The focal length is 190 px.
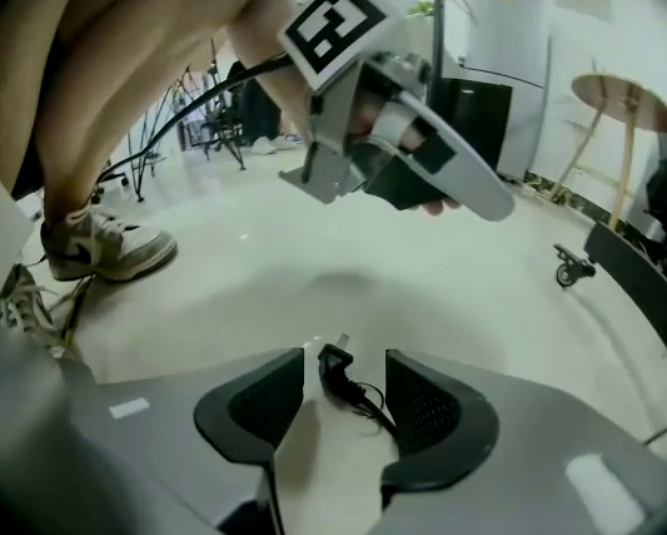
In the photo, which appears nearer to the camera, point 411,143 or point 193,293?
point 411,143

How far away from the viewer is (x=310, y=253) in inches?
10.00

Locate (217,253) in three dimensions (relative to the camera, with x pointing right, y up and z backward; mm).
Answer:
(-173, 19, -258)

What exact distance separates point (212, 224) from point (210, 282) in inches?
6.97

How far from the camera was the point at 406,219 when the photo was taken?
333 mm

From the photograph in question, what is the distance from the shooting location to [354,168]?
5.04 inches

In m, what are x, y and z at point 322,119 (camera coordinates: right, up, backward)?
(-0.008, 0.086, -0.092)

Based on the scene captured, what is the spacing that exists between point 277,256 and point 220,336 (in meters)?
0.126

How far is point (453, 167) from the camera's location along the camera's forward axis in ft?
0.282

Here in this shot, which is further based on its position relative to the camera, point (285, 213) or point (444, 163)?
point (285, 213)

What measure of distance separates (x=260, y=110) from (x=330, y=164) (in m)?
2.029

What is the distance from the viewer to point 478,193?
0.294 feet

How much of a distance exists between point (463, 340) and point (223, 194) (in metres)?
0.595

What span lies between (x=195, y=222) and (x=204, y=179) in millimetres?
426

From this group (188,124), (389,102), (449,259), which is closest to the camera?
(389,102)

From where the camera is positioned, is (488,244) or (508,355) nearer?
(508,355)

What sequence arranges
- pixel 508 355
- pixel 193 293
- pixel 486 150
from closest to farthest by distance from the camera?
pixel 508 355 < pixel 193 293 < pixel 486 150

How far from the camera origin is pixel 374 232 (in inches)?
11.62

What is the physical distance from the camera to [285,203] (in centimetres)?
39.6

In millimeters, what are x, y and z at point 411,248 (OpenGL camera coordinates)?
(113, 27, -261)

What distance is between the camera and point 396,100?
78 millimetres

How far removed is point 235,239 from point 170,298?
13.3cm

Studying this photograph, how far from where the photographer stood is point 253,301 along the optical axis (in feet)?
0.631
